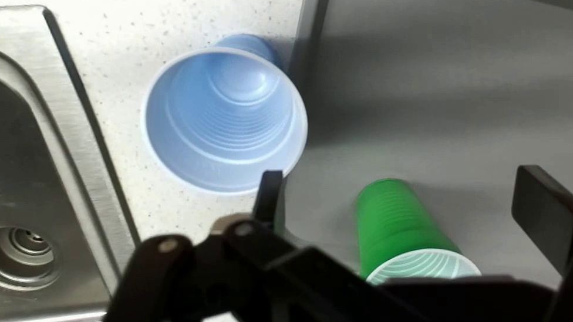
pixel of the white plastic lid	not in frame
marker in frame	no
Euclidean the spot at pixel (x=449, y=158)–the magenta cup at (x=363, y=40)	not in view
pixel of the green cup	(x=398, y=223)
